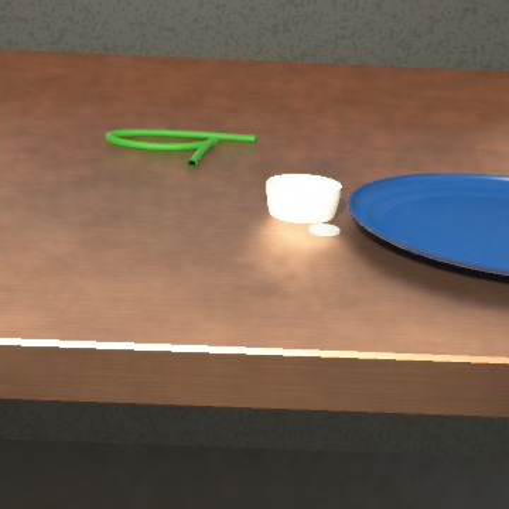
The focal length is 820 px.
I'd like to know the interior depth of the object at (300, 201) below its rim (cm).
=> 1.8
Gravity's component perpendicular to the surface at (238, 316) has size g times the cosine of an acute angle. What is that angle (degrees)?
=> 0
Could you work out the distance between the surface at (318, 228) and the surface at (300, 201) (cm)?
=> 2.1
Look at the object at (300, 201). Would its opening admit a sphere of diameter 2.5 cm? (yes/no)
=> yes
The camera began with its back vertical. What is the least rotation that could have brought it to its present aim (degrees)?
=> 20
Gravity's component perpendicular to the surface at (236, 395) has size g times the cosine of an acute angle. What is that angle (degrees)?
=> 90
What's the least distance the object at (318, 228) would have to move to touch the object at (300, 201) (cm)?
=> 0.6
